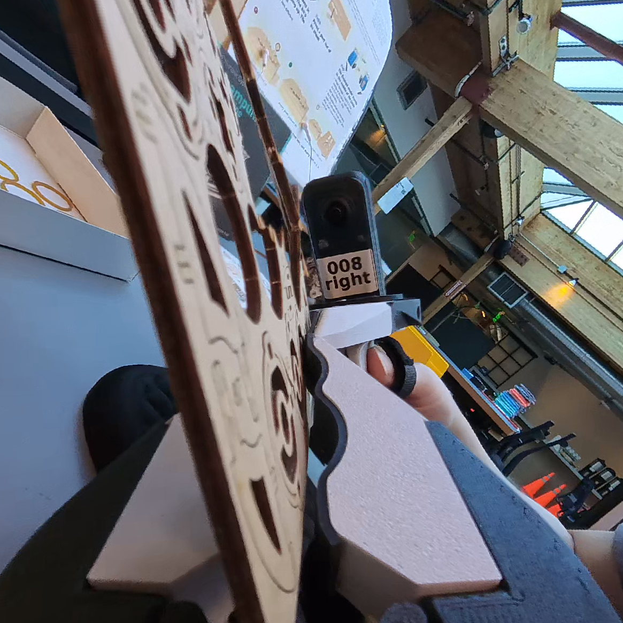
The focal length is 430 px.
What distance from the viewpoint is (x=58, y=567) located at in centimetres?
6.0

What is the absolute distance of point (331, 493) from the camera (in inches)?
2.91

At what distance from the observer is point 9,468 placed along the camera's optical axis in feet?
0.44

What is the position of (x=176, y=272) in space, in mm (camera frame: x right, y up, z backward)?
(-12, 3, -40)

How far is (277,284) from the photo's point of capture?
106 millimetres

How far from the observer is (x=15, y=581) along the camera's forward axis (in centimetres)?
5.8

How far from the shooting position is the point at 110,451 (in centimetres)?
16.0

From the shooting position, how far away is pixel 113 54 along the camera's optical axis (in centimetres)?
3.9

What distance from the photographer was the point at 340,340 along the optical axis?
17.4 cm

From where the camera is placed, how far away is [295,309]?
12.7cm
